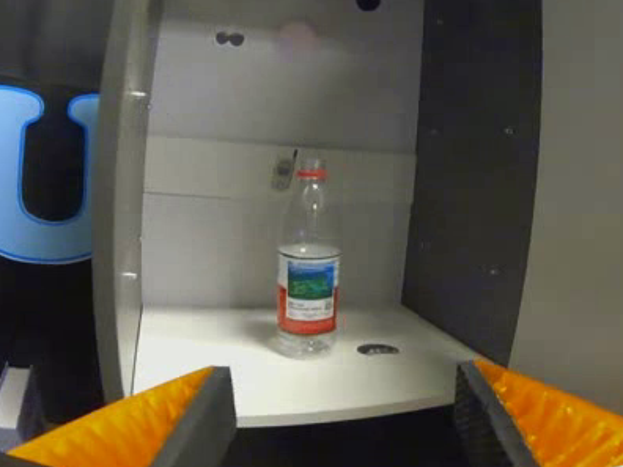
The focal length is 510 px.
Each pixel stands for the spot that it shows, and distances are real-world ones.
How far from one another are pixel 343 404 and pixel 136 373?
0.610 feet

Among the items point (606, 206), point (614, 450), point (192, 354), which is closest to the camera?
point (614, 450)

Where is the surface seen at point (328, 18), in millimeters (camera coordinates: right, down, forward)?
(20, -318, 601)

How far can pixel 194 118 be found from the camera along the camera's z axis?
594 mm

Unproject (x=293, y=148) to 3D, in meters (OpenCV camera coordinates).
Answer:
(-0.023, -0.122, 0.630)

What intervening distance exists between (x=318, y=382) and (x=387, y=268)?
0.291 meters

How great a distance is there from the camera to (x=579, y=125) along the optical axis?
36.2 cm

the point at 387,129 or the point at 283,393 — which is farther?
the point at 387,129

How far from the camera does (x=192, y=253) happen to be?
0.638 m

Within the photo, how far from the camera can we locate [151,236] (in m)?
0.617

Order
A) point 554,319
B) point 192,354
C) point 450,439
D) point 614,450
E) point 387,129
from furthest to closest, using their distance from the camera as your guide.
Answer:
point 387,129
point 450,439
point 192,354
point 554,319
point 614,450

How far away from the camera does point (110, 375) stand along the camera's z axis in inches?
13.29

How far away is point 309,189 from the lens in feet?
1.677

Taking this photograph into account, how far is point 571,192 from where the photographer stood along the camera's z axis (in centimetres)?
37.7

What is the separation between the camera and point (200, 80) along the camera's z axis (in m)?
0.583

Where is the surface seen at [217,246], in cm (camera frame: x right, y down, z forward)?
(-12.0, 2.1, 64.3)

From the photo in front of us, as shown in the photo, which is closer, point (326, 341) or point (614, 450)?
point (614, 450)

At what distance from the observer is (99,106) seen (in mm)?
298

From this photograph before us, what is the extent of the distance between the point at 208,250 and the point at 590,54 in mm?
505

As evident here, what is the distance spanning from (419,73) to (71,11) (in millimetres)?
551

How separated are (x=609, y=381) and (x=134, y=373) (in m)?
0.398

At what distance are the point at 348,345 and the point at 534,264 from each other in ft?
0.776

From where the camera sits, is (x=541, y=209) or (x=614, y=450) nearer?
(x=614, y=450)
